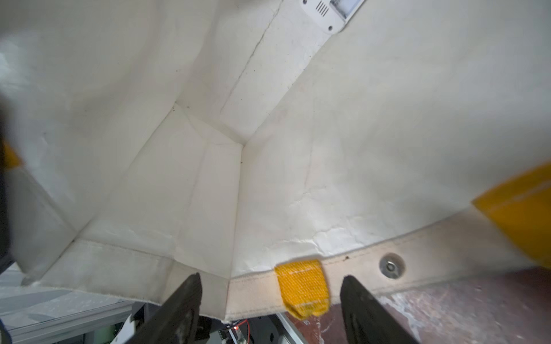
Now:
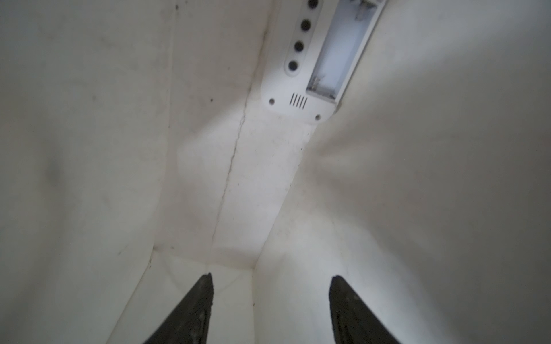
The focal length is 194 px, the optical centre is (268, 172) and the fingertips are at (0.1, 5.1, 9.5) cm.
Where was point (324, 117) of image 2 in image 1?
[334, 29]
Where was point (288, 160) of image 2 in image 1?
[297, 63]
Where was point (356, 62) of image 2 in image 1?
out of view
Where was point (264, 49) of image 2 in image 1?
out of view
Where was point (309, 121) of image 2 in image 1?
[324, 28]
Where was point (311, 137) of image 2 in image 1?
[320, 48]
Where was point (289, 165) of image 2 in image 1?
[297, 67]
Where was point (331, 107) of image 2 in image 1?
[341, 23]
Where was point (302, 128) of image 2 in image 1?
[316, 38]
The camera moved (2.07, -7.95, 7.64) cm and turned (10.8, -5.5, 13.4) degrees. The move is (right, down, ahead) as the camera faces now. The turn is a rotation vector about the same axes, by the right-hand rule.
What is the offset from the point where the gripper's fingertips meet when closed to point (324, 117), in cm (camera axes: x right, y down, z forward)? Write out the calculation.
Match in image 1: (334, 29)
Lens distortion: small, but non-square pixels can throw off triangulation
Depth by eye ≈ 15.5 cm
Right of the camera ≈ 4.4 cm
Down from the camera ≈ -4.2 cm
From the fingertips = (right, down, depth) − fingertips = (4.4, -4.2, 15.5) − (0.1, 5.1, 9.5) = (4.3, -9.3, 6.0) cm
Would the fingertips close on that exact spot? no
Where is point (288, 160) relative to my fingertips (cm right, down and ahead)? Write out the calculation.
Match in image 1: (297, 63)
Lens distortion: small, but non-square pixels can throw off triangulation
Depth by eye ≈ 19.1 cm
Right of the camera = (x − centre x) × depth / focal length = (288 − 268) × 19.1 / 194 = 2.0 cm
Down from the camera = (y − centre y) × depth / focal length = (160 − 172) × 19.1 / 194 = -1.2 cm
From the fingertips = (right, down, depth) − fingertips = (2.0, -1.2, 19.1) − (0.1, 5.1, 9.5) = (1.9, -6.3, 9.6) cm
Would the fingertips close on that exact spot? no
